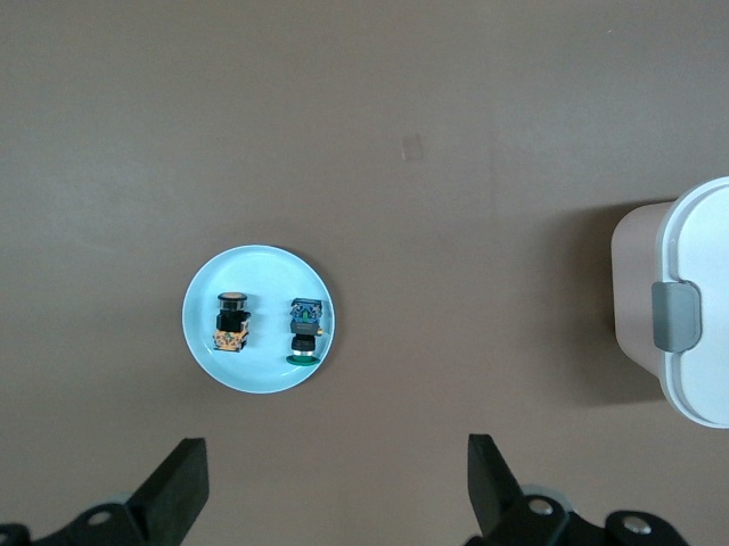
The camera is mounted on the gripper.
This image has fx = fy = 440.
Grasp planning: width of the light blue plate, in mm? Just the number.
183
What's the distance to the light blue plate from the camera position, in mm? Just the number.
539
